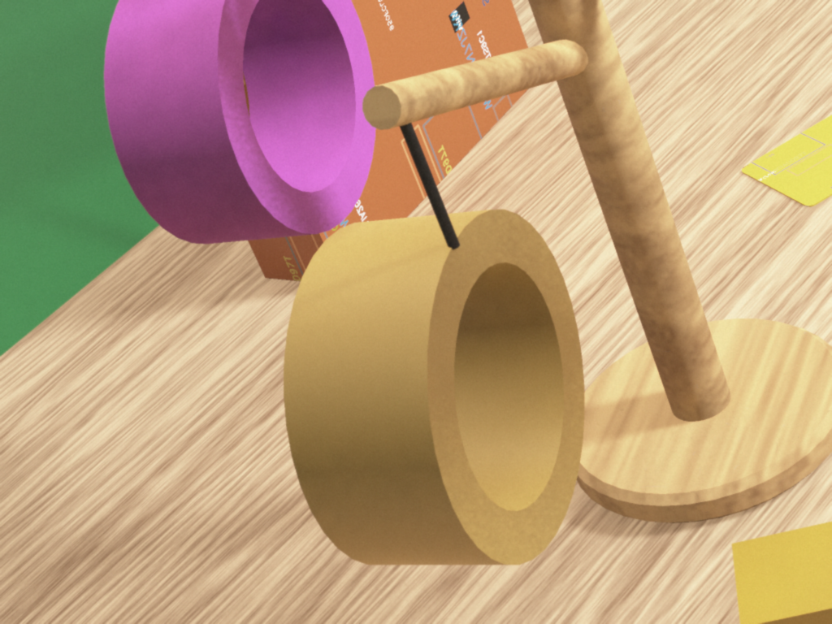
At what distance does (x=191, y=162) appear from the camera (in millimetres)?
683

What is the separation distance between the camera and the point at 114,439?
88.9 cm

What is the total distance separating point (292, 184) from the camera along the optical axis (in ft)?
2.427

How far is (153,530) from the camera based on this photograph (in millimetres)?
820

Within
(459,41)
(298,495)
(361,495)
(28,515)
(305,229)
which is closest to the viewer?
(361,495)

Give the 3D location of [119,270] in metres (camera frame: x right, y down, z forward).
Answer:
(-0.154, -0.022, 1.024)

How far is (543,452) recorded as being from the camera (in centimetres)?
63.4

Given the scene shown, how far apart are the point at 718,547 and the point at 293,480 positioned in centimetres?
19.9

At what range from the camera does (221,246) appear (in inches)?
39.60

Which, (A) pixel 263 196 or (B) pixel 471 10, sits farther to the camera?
(B) pixel 471 10

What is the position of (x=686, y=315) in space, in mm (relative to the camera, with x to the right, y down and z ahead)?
(97, 1, 707)

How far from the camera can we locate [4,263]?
3011 millimetres

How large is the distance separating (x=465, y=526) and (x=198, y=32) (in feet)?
0.679

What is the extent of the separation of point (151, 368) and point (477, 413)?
0.313 m

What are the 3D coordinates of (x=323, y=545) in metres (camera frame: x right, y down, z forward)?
(-0.036, 0.091, 0.771)

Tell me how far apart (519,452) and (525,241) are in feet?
0.229

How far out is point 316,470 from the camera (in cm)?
58.0

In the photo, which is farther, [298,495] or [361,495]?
[298,495]

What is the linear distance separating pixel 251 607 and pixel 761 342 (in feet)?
0.720

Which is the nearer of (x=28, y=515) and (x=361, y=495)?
(x=361, y=495)

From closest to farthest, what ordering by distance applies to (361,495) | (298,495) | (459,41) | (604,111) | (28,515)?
(361,495), (604,111), (298,495), (28,515), (459,41)

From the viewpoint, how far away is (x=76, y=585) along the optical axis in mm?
806

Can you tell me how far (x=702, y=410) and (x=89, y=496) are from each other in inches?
11.10
